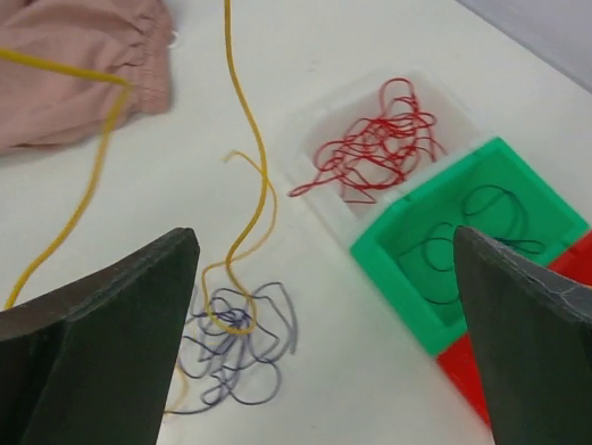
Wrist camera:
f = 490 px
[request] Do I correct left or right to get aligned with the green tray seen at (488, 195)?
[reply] Right
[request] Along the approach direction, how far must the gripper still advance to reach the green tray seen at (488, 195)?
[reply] Approx. 229mm
